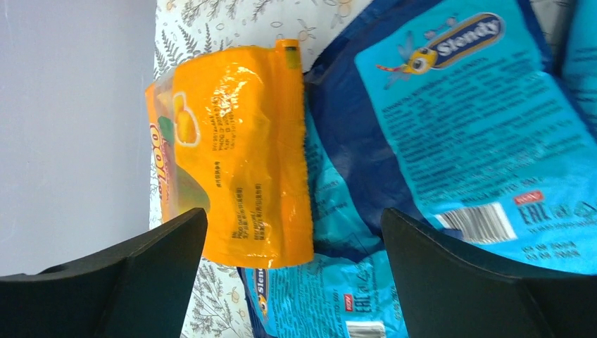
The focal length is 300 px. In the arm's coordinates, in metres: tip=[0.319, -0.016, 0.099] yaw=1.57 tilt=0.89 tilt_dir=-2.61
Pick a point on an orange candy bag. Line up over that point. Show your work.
Orange candy bag: pixel (224, 105)
Spot straight below the gripper: (336, 193)
Error right in the picture ≈ -0.048 m
Error up in the picture ≈ 0.053 m
Picture right, in the arm's axes = (cos(yaw), sin(yaw)) = (cos(1.57), sin(1.57)) = (0.001, 1.000)
Picture up, in the arm's axes = (-sin(yaw), cos(yaw)) = (-1.000, 0.001)
Move = error right · picture right + error up · picture up = -0.048 · (0.001, 1.000) + 0.053 · (-1.000, 0.001) = (-0.053, -0.048) m
Target = tip + move = (0.319, -0.016) + (-0.053, -0.048) = (0.266, -0.064) m
Distance to move = √((-0.053)² + (-0.048)²) = 0.072 m
Lined up before moving (within 0.02 m)? 0.072 ≥ 0.02, so no
